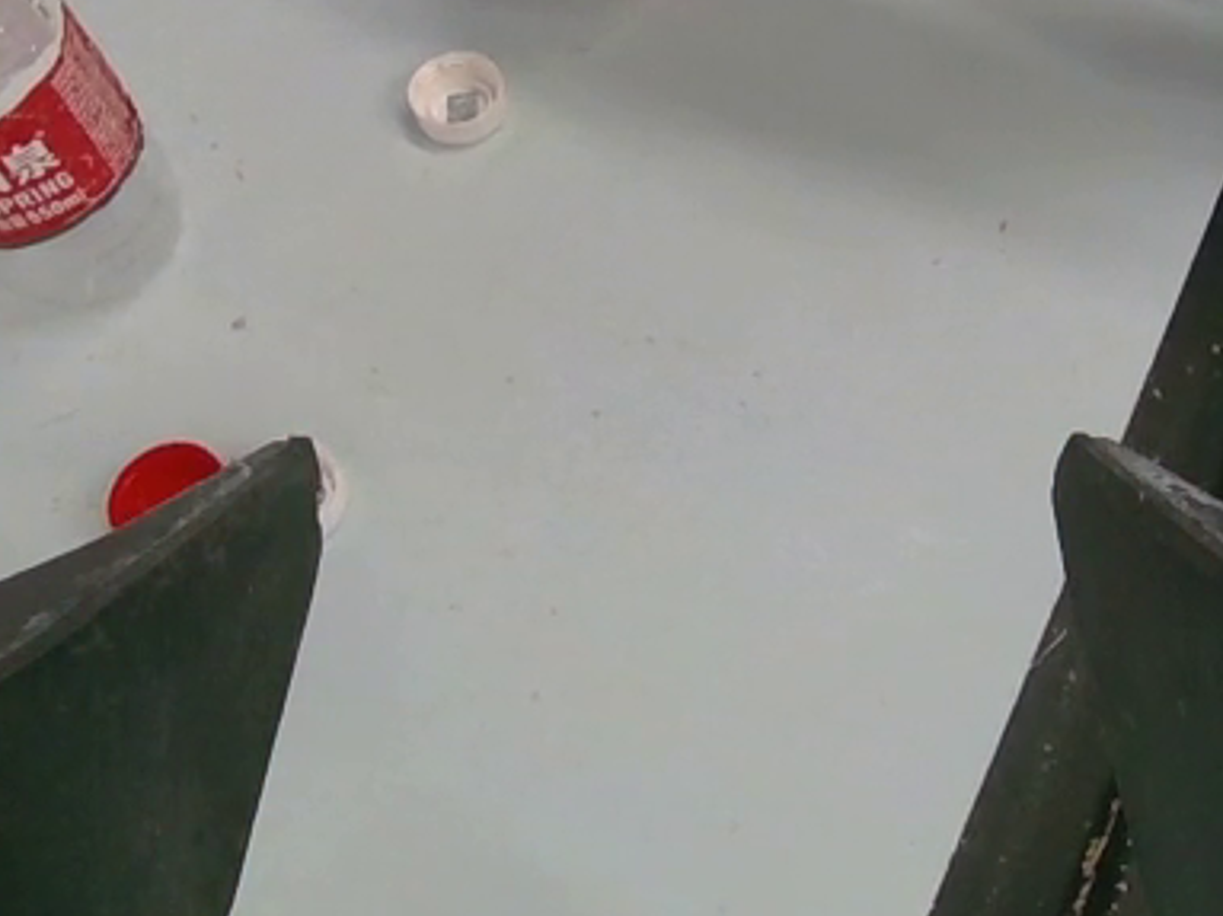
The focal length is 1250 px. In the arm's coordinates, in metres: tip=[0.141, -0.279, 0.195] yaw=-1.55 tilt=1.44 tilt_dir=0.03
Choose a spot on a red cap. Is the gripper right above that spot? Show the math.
Red cap: at (158, 464)
Spot straight below the gripper: (726, 789)
Error right in the image: about -0.156 m
Error up in the image: about 0.084 m
Image right, in the arm's axes = (cos(yaw), sin(yaw)) = (cos(-1.55), sin(-1.55)) = (0.021, -1.000)
Image up, in the arm's axes = (-sin(yaw), cos(yaw)) = (1.000, 0.021)
Move = error right * image right + error up * image up = -0.156 * (0.021, -1.000) + 0.084 * (1.000, 0.021) = (0.081, 0.158) m
Goal = tip + move = (0.141, -0.279) + (0.081, 0.158) = (0.222, -0.121) m
Length of the move = sqrt(0.081^2 + 0.158^2) = 0.178 m
Lined up (within 0.02 m)? 0.178 >= 0.02, so no
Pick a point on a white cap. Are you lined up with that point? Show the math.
White cap: at (455, 90)
Spot straight below the gripper: (726, 789)
Error right in the image: about -0.088 m
Error up in the image: about 0.220 m
Image right, in the arm's axes = (cos(yaw), sin(yaw)) = (cos(-1.55), sin(-1.55)) = (0.021, -1.000)
Image up, in the arm's axes = (-sin(yaw), cos(yaw)) = (1.000, 0.021)
Move = error right * image right + error up * image up = -0.088 * (0.021, -1.000) + 0.220 * (1.000, 0.021) = (0.218, 0.093) m
Goal = tip + move = (0.141, -0.279) + (0.218, 0.093) = (0.359, -0.186) m
Length of the move = sqrt(0.218^2 + 0.093^2) = 0.237 m
Lined up (within 0.02 m)? 0.237 >= 0.02, so no
